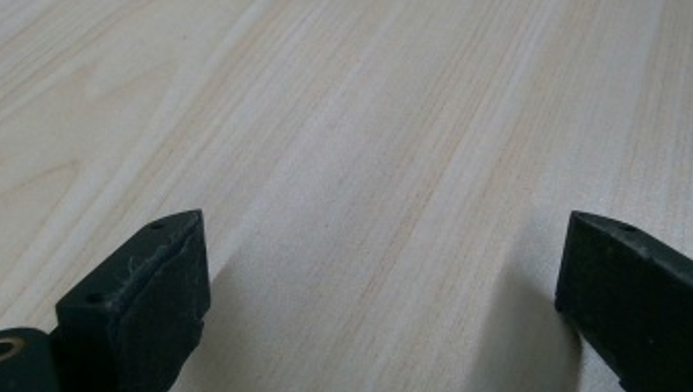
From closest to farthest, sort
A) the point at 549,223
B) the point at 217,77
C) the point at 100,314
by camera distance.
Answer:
1. the point at 100,314
2. the point at 549,223
3. the point at 217,77

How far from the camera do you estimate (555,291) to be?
102 mm

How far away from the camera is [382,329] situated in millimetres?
99

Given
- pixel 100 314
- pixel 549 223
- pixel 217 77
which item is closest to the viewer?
pixel 100 314

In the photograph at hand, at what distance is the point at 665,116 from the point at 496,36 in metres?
0.055

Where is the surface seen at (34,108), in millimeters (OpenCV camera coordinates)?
(-91, -26, 130)

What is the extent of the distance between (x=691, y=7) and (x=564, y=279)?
0.414 ft

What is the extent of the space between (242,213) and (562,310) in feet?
0.260

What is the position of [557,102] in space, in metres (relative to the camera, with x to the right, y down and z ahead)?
(0.062, -0.028, 0.132)

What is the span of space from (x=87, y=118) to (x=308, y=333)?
0.293ft

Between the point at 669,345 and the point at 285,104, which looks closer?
the point at 669,345

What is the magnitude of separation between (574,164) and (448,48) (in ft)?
0.173

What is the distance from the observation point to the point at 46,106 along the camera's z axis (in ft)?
0.428

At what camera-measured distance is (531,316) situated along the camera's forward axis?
0.101 meters

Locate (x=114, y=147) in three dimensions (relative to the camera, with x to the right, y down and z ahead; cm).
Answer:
(-6.4, -1.3, 12.3)

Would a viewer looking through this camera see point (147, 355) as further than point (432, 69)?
No

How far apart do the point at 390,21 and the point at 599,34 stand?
0.068m

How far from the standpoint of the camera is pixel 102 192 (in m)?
0.116

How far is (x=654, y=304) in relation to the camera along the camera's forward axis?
0.214ft

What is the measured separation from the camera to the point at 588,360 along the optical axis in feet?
0.316

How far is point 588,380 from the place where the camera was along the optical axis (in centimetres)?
9.4

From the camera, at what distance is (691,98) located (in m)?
0.133
